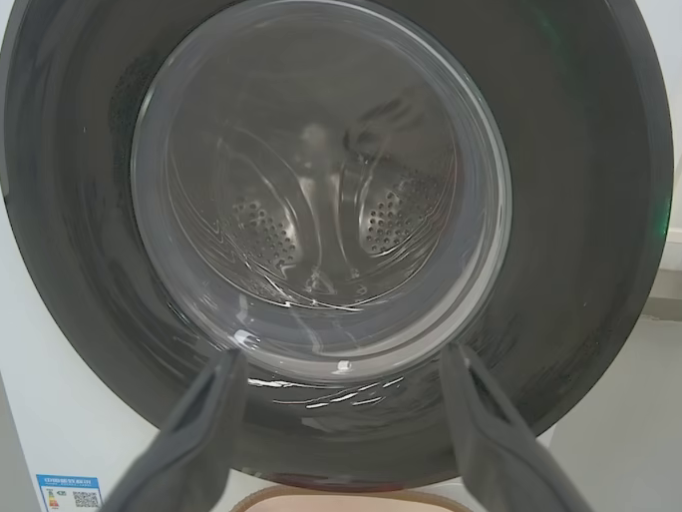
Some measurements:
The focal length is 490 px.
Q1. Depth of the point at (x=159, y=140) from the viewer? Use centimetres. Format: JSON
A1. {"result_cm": 40.5}

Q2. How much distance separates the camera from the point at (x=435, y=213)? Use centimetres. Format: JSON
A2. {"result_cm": 44.0}

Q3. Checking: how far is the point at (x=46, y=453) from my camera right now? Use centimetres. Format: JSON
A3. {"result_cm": 51.4}

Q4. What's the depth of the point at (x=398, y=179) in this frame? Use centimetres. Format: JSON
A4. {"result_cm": 43.9}

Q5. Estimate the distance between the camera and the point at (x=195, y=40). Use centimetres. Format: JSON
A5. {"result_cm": 36.7}

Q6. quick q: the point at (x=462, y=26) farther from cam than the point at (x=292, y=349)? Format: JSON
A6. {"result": false}

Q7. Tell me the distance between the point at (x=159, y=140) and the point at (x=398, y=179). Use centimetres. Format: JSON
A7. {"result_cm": 20.4}

